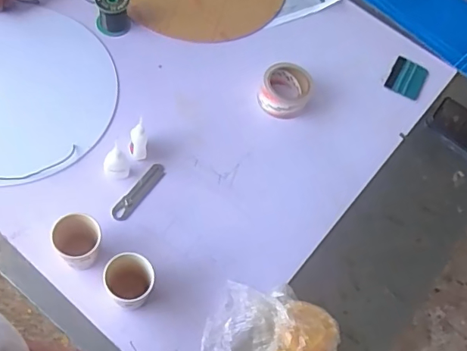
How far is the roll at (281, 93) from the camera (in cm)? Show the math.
Edge pixels: (284, 62), (284, 119)
Real size parallel to the image plane ≈ 11.1 cm
Size in the image = 119 - 62 = 57 px
Focal length ≈ 480 px
Distance from the camera = focal length * real size / size in the image = 480 * 11.1 / 57 = 93.5 cm
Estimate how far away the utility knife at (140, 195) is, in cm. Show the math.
Edge pixels: (163, 166), (114, 219)
Real size parallel to the image plane ≈ 13.0 cm
Size in the image = sqrt((163 - 114)^2 + (219 - 166)^2) = 72 px
Distance from the camera = focal length * real size / size in the image = 480 * 13.0 / 72 = 86.7 cm
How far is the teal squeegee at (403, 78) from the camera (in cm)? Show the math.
Edge pixels: (390, 70), (423, 86)
Real size parallel to the image plane ≈ 7.8 cm
Size in the image = sqrt((423 - 390)^2 + (86 - 70)^2) = 37 px
Distance from the camera = focal length * real size / size in the image = 480 * 7.8 / 37 = 101.2 cm
